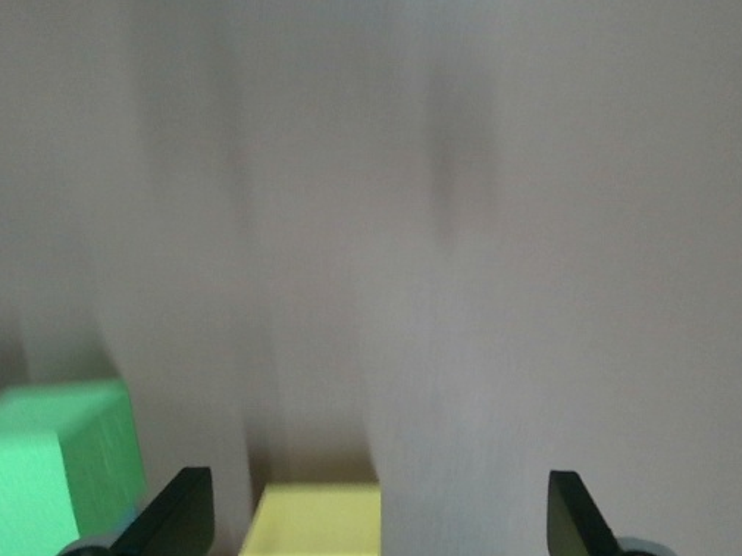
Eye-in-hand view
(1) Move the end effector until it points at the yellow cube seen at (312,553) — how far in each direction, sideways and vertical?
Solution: 33 mm left / 56 mm down
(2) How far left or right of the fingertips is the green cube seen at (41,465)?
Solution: 140 mm left
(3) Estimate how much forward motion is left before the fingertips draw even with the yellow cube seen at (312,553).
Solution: roughly 69 mm
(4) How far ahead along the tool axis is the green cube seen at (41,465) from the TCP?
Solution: roughly 62 mm
